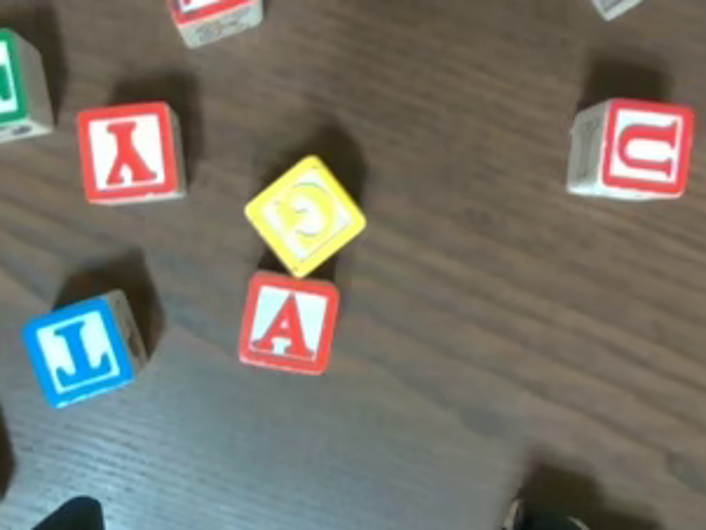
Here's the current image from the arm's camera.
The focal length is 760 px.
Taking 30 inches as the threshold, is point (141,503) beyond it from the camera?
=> No
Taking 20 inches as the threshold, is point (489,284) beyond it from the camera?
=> No
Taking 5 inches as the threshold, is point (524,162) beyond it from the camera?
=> Yes
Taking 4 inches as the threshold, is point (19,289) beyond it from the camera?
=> Yes
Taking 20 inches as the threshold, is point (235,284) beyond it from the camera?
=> No
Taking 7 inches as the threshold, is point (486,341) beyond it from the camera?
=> Yes
